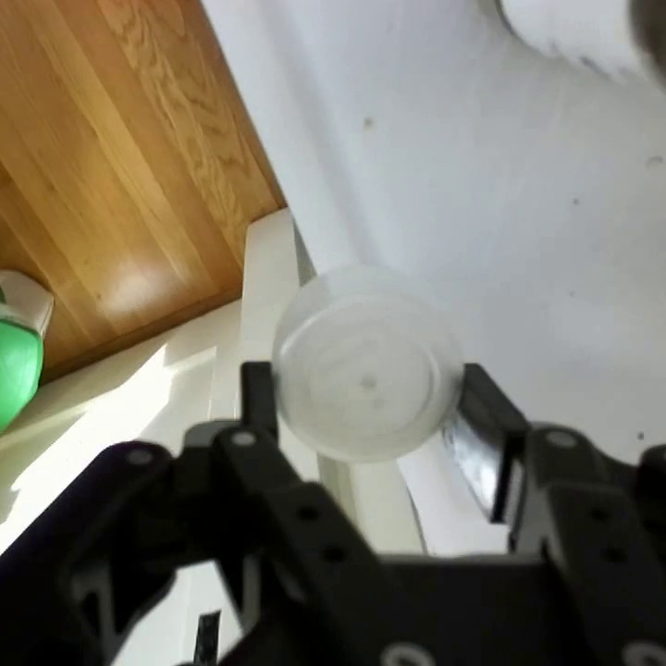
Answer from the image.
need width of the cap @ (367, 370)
43mm

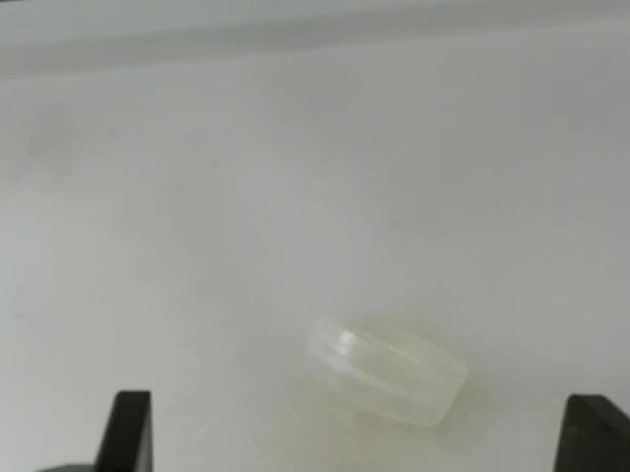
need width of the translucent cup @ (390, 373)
30mm

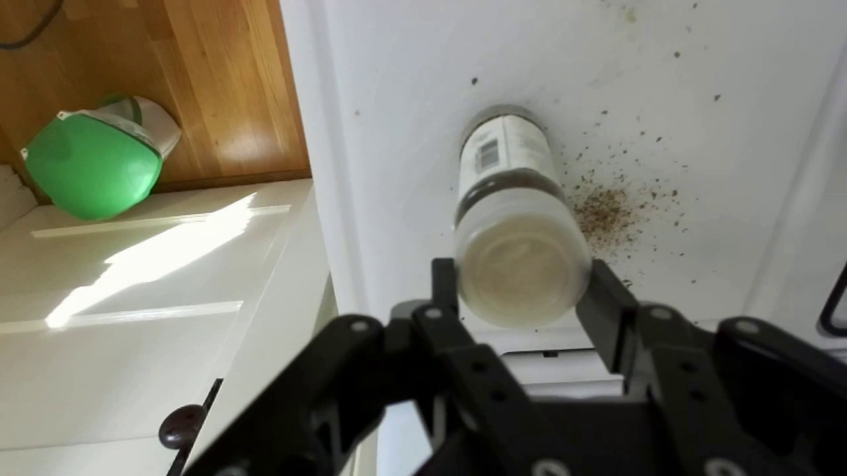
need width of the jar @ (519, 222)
40mm

